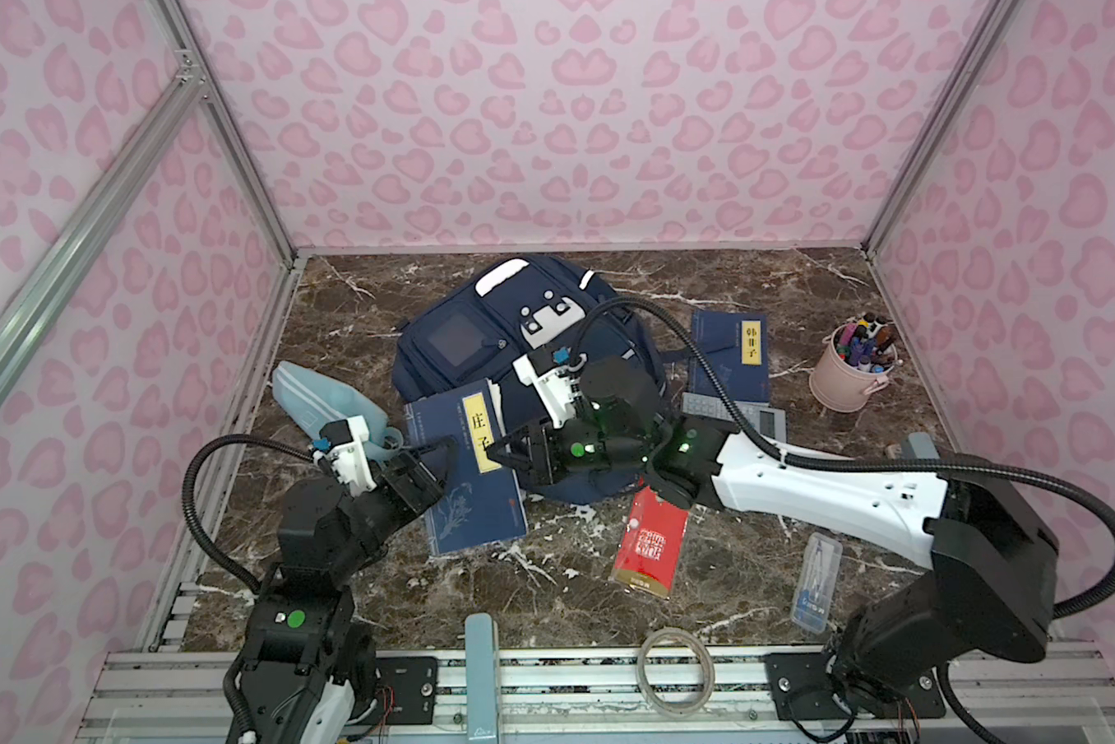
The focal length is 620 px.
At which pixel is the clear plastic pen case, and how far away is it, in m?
(815, 592), 0.807 m
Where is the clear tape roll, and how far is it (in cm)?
(710, 671), 74.2 cm
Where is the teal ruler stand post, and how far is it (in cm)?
(483, 633), 74.0 cm
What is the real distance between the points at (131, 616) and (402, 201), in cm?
76.3
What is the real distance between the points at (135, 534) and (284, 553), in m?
0.414
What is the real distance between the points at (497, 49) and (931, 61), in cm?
68.5
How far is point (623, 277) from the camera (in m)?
1.189
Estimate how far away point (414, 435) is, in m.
0.778
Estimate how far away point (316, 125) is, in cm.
105.4
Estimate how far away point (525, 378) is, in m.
0.696
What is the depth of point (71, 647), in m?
0.725
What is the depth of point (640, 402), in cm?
58.3
